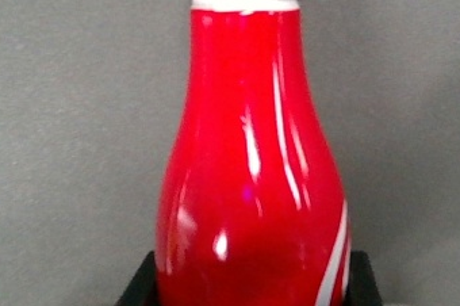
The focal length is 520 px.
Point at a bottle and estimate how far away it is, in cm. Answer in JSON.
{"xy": [252, 253], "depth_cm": 10.8}
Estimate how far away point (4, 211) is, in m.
0.17
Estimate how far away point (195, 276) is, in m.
0.11
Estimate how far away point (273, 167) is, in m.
0.11
